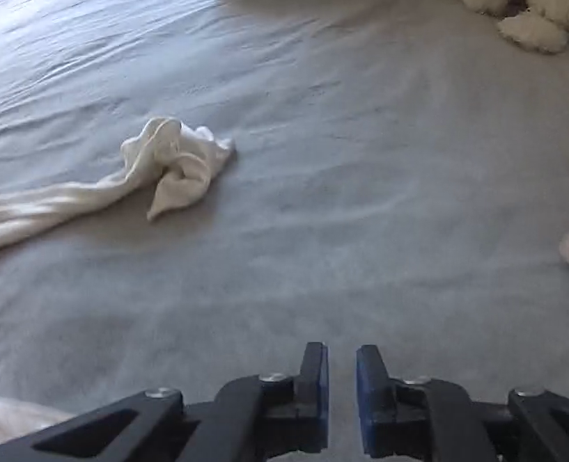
| depth to point [409, 301] | 11in |
| nearer to lens (point [453, 365] / point [104, 428]) | Point [104, 428] |
| point [521, 292] depth value | 10in |
